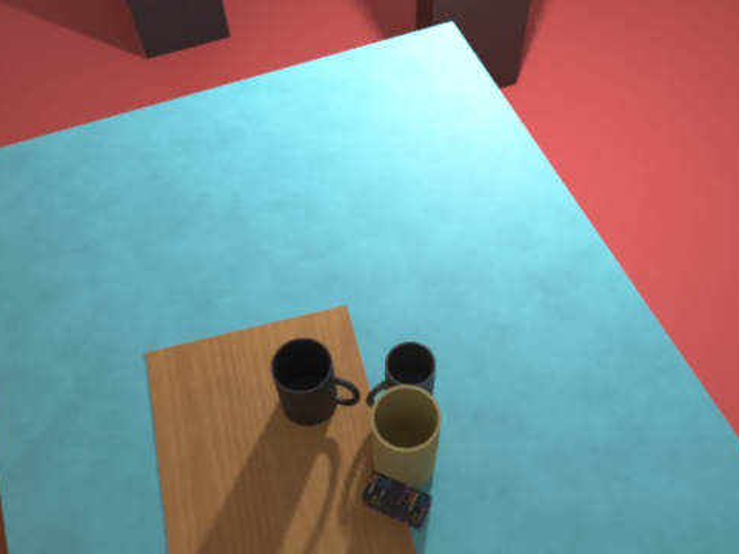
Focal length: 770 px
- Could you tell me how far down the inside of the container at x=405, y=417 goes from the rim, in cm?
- 14.0 centimeters
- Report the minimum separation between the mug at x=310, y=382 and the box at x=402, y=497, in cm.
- 9.2 centimeters
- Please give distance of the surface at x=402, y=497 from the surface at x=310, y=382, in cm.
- 21.9 centimeters
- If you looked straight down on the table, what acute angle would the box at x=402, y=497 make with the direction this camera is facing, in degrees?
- 62 deg
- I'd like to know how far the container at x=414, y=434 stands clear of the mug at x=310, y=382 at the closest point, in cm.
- 4.5 centimeters
